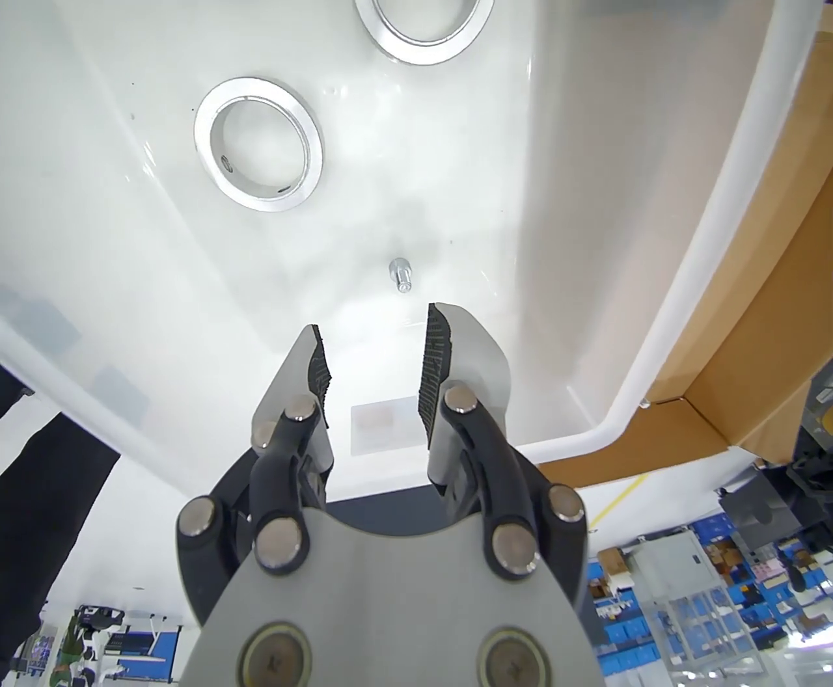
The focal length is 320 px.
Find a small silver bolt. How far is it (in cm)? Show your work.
Position in the image: (399, 274)
Edges: (400, 257), (400, 291)
Apparent size = 291 - 257 = 34 px
Real size ~ 1.9 cm
Depth = focal length * real size / apparent size = 320 * 1.9 / 34 = 17.9 cm
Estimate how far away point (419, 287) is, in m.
0.194
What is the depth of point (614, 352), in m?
0.126
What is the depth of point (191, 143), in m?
0.131
